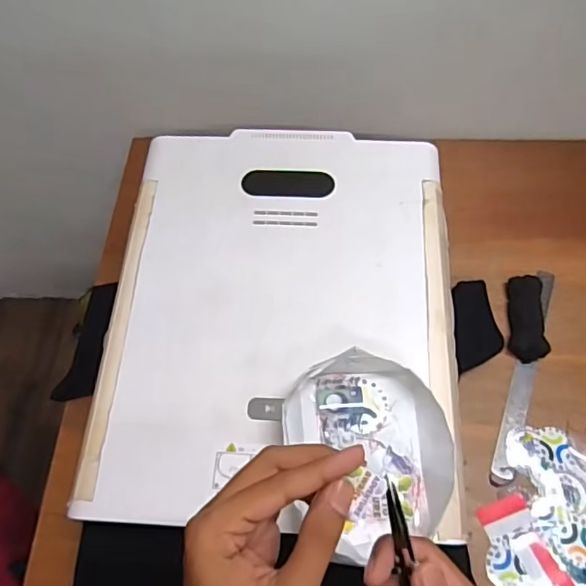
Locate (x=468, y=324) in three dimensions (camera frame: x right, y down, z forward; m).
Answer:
(0.255, 0.046, 0.789)

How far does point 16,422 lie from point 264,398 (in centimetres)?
128.8

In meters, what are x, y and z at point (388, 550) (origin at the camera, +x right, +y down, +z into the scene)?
(0.054, 0.146, 0.308)

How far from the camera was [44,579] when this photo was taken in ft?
2.150

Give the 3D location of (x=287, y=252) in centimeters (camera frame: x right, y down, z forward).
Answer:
(-0.7, -5.1, 67.3)

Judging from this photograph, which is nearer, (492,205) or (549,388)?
(549,388)

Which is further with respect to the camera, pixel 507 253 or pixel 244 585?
pixel 507 253

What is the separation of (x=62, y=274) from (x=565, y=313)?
5.454 feet

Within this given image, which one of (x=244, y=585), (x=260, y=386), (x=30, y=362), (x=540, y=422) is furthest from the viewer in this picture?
(x=30, y=362)

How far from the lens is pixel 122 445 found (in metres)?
0.576

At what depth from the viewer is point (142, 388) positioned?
605mm

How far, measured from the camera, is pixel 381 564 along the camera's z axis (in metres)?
0.305

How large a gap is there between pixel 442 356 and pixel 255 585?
39.2 centimetres

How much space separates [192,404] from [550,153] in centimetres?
79.0

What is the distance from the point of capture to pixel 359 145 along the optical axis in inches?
29.19

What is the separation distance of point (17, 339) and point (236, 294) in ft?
4.446

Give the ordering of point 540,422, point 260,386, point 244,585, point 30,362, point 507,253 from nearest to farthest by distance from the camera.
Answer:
1. point 244,585
2. point 260,386
3. point 540,422
4. point 507,253
5. point 30,362

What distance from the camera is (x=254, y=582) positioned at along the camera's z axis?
274mm

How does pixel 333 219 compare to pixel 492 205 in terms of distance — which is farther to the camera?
pixel 492 205

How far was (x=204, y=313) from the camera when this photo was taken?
64.6cm

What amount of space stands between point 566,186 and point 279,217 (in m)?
0.556

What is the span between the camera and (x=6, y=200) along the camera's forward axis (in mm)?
1781

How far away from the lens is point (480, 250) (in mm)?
849
